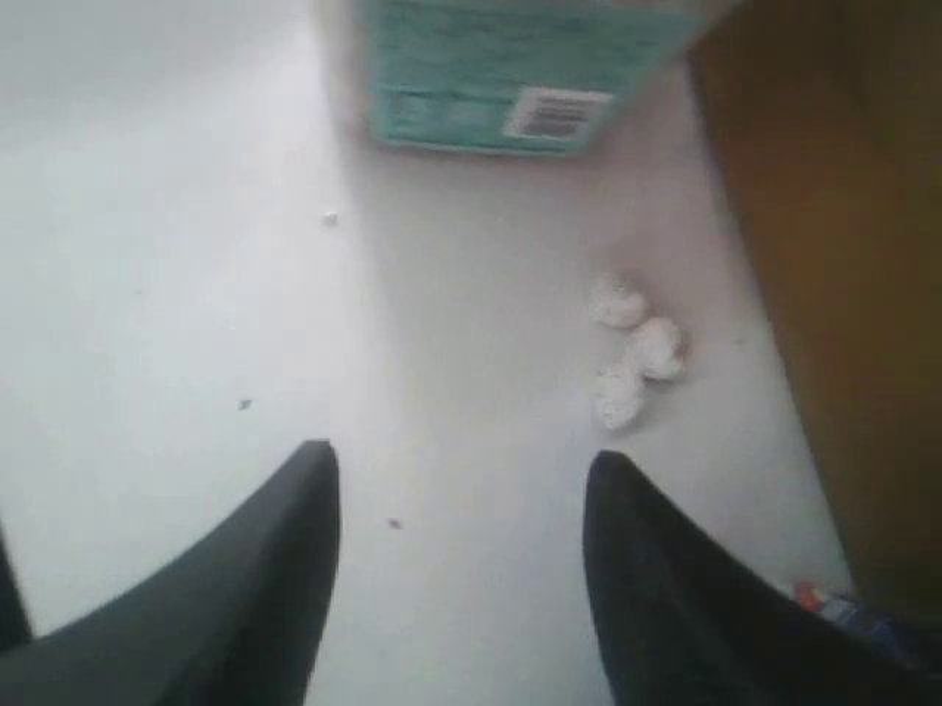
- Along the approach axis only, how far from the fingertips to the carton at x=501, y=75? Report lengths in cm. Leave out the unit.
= 7.5
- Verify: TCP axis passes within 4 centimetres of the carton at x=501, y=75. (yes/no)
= no
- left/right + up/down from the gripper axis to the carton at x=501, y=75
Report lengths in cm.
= 0.9 right and 6.6 up
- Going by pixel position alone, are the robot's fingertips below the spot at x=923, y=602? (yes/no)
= no
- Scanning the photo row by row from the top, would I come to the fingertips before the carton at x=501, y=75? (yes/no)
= no
